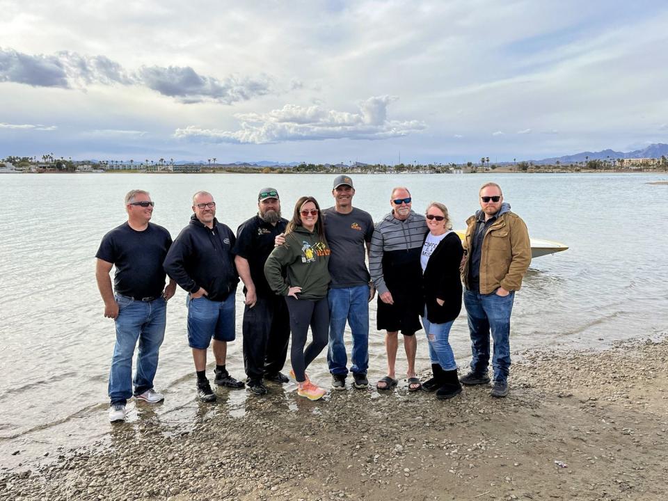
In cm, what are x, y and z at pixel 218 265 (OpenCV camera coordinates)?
(-127, 17, 488)

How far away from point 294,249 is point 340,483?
2248 mm

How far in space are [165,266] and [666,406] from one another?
18.2 feet

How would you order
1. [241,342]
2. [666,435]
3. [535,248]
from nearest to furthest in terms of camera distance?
1. [666,435]
2. [241,342]
3. [535,248]

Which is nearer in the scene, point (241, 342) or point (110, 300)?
point (110, 300)

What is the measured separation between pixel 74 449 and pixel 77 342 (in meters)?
3.96

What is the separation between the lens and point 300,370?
16.8 ft

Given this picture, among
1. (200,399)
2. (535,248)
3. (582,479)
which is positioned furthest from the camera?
(535,248)

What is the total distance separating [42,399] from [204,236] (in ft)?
10.9

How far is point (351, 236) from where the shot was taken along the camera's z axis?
4980mm

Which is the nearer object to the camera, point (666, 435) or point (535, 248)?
point (666, 435)

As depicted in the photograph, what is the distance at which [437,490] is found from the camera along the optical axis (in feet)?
11.3

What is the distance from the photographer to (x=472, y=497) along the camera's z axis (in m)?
3.35

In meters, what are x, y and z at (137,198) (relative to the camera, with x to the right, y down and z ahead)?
(-2.01, -0.53, 4.52)

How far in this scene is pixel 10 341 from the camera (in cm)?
790

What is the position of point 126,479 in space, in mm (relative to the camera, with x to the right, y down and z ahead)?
(-1792, 1972, 3811)

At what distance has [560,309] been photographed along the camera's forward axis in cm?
967

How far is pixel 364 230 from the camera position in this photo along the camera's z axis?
5.05 m

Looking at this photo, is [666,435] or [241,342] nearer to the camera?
[666,435]

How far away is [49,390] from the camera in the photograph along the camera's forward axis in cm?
608

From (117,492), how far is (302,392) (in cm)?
211

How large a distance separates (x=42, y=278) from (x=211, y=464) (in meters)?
11.2

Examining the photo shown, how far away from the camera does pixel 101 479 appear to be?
3.85m
